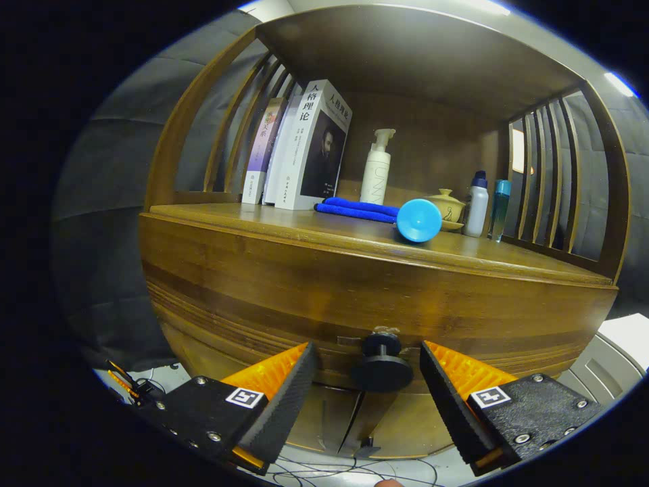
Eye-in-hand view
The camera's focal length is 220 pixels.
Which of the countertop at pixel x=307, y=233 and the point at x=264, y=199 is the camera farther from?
the point at x=264, y=199
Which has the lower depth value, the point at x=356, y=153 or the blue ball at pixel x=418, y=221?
the blue ball at pixel x=418, y=221
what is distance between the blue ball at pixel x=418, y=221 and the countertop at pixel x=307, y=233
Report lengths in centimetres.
7.2 cm
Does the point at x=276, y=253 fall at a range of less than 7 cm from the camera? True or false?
false
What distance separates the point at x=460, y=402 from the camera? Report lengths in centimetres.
5.4 cm
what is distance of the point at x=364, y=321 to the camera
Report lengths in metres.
0.132 m
